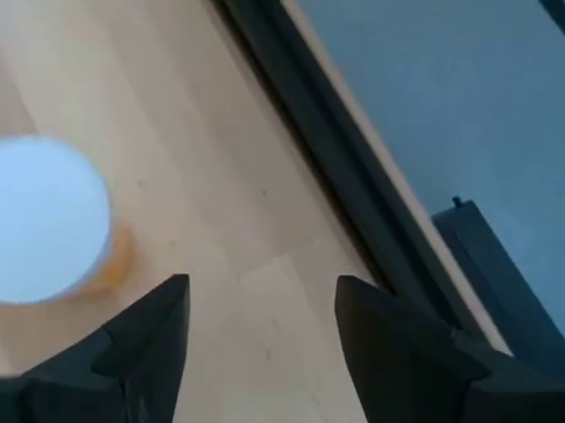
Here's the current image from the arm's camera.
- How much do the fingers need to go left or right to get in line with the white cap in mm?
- left: 64 mm
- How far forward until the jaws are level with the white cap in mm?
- about 8 mm
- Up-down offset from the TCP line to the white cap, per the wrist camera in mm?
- up: 20 mm
